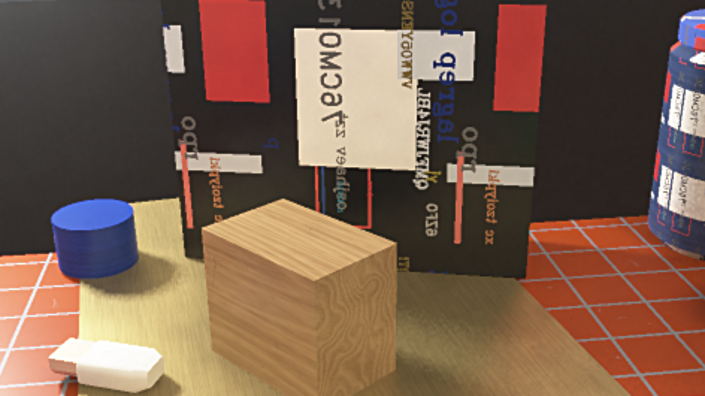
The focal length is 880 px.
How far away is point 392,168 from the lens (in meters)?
0.491

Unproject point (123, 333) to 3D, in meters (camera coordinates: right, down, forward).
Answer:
(-0.119, 0.070, 0.451)

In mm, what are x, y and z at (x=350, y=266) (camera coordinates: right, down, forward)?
(-1, 29, 374)

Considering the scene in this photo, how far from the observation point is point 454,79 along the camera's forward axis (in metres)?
0.466

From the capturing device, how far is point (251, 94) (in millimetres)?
488

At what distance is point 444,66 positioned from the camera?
1.524 ft

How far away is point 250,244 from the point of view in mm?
394

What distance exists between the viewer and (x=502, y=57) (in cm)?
45.8

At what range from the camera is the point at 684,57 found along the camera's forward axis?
50.2cm

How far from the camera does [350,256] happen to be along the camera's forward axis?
38.1 cm

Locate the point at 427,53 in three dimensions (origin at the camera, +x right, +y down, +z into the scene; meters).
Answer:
(0.040, -0.076, 0.463)

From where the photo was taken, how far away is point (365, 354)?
1.305ft
